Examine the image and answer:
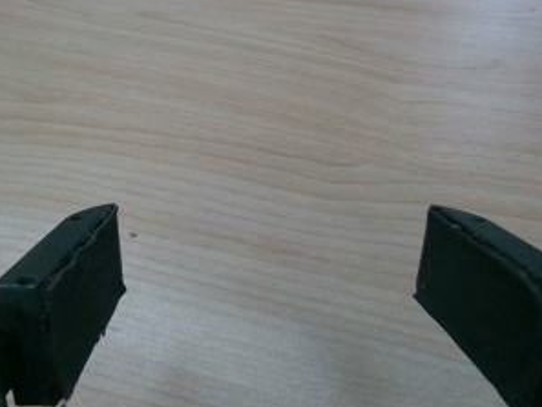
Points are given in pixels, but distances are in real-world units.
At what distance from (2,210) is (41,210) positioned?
0.02 meters

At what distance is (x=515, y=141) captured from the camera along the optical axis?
0.616 feet

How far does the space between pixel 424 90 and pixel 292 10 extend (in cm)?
10.0

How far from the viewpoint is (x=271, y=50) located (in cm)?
22.5

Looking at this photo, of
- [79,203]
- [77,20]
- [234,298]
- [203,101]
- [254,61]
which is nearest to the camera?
[234,298]

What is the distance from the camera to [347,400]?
0.12 meters

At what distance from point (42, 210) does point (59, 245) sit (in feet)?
0.33

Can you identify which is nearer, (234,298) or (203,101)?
(234,298)

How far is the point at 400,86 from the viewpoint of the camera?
0.21 meters

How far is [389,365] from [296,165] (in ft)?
0.28

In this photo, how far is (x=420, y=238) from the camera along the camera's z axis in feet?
0.51

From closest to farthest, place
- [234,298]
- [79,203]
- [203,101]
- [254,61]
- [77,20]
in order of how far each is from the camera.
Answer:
[234,298] < [79,203] < [203,101] < [254,61] < [77,20]

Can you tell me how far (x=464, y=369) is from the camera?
12.9 centimetres

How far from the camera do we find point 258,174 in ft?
0.56

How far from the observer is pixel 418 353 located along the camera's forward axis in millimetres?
131

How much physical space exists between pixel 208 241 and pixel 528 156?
144 mm

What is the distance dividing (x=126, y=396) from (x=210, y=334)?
31 mm

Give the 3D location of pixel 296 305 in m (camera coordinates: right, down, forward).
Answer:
(0.008, 0.035, 0.138)

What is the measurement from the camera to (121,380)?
0.12 meters

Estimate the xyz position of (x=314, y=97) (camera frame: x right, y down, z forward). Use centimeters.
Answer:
(2.2, -5.3, 20.1)

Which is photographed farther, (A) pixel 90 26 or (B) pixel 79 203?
(A) pixel 90 26

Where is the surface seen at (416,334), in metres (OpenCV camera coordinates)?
(0.047, 0.043, 0.134)
